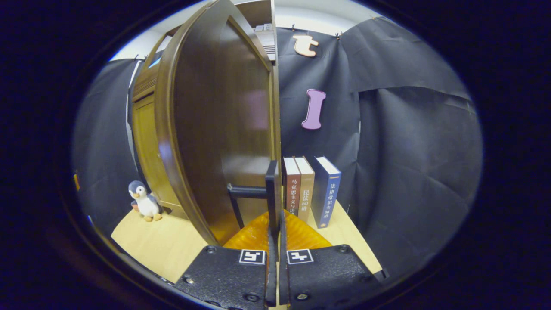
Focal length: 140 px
Q: What's the camera depth reading for the spot at (x=301, y=254)?
A: 63 millimeters
Q: Who's closer to the camera, the spot at (x=379, y=218) or the spot at (x=313, y=225)?
A: the spot at (x=313, y=225)
Q: Does the spot at (x=286, y=174) sit beyond the 250 millimeters mark from the camera?
A: yes
Q: Need depth of the spot at (x=335, y=216) from the camera.
A: 505 millimeters
Q: Report the depth value at the spot at (x=375, y=242).
A: 518 millimeters
